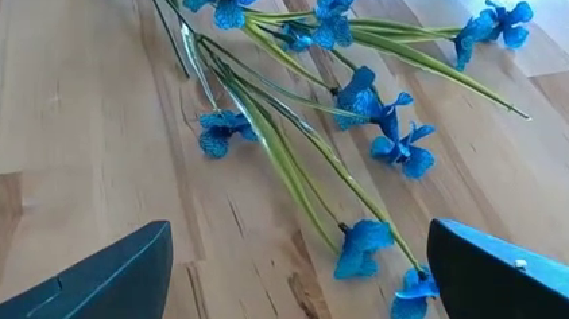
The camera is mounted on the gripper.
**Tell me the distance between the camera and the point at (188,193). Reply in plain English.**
It's 0.204 metres away.

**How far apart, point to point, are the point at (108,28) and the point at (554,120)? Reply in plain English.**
It comes to 0.274 metres.

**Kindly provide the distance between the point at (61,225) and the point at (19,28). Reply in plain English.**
Approximately 0.145 metres.

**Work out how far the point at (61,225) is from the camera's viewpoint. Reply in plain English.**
Close to 0.186 metres.

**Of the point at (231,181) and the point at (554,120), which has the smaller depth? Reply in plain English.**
Closer: the point at (231,181)

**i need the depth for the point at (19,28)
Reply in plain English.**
Maybe 0.259 metres.

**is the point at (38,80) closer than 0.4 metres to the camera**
yes

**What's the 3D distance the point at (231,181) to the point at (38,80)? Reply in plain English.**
Estimated: 0.125 metres.

